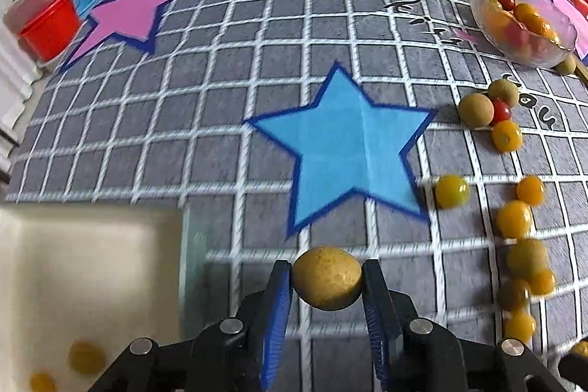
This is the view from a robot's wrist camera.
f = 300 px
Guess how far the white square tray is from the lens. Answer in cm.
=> 16.4
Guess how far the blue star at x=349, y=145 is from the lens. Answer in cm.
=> 19.5
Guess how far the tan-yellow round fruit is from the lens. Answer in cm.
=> 10.6
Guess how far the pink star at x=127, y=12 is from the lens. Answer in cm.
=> 26.4
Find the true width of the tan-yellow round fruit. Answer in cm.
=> 2.7
